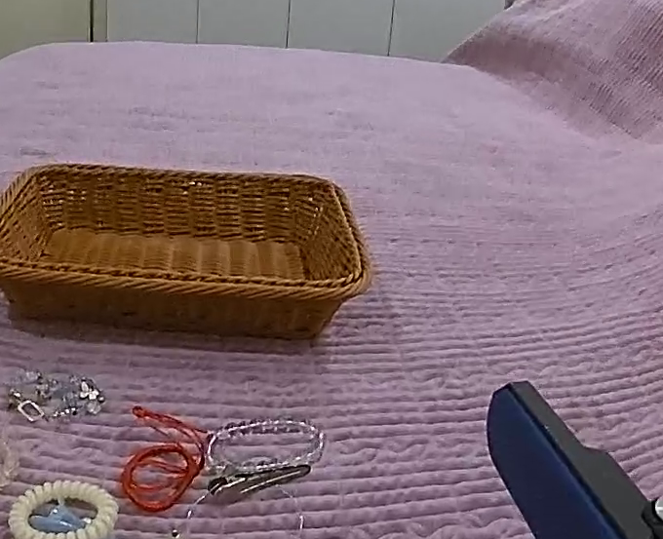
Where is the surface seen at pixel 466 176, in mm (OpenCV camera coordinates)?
(186, -123, 800)

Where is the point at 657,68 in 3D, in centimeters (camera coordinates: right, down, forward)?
(69.4, -39.0, 106.5)

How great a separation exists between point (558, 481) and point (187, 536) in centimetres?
23.5

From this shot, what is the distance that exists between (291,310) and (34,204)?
0.833ft

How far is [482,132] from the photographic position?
40.31 inches

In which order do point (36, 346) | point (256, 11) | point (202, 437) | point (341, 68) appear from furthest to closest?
point (256, 11) > point (341, 68) > point (36, 346) > point (202, 437)

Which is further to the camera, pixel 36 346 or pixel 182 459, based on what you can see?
pixel 36 346

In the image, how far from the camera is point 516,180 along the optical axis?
81.6 centimetres

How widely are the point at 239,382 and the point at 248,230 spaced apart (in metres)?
0.19

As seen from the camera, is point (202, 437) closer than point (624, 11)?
Yes

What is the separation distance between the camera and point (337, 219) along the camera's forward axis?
488 millimetres

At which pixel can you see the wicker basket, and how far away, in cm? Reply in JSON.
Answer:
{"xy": [170, 290], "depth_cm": 36.9}

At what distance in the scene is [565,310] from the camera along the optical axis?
0.51 m

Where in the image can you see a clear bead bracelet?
(267, 439)

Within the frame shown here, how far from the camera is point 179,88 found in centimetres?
105.6

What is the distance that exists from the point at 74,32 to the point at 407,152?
2.35 meters

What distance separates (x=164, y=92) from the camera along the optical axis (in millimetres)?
1007

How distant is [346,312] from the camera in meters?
0.48

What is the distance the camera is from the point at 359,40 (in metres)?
2.23
